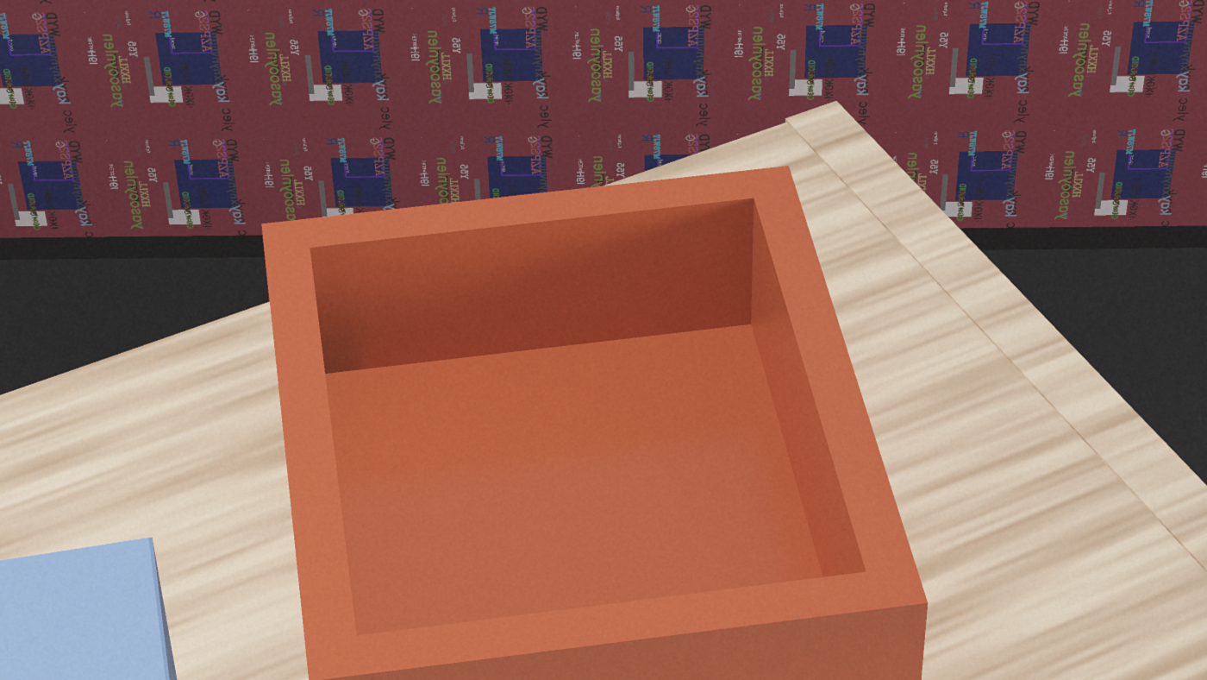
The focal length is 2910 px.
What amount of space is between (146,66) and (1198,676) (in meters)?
0.673

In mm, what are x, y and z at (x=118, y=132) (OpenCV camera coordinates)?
(-174, -74, 1047)

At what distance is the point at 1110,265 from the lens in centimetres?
126.6

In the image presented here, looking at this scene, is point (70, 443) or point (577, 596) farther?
point (70, 443)

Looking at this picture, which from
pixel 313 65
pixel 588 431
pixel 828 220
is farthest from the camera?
pixel 313 65

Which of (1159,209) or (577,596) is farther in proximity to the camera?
(1159,209)

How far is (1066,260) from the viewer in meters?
1.269

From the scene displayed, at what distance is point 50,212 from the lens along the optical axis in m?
1.072

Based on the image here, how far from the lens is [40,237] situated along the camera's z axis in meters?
1.081

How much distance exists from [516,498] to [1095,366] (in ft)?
2.648

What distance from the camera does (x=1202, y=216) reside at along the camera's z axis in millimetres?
1071

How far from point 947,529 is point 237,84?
630 millimetres

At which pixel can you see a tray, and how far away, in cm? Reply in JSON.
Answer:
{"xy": [584, 443], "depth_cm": 45.1}

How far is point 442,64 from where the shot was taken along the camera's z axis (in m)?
1.025

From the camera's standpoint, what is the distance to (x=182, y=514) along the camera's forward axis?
44.5cm

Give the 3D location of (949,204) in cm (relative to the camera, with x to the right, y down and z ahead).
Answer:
(12.7, -5.0, 106.7)

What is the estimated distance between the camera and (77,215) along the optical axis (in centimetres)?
107.3

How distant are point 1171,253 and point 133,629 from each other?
0.948 metres
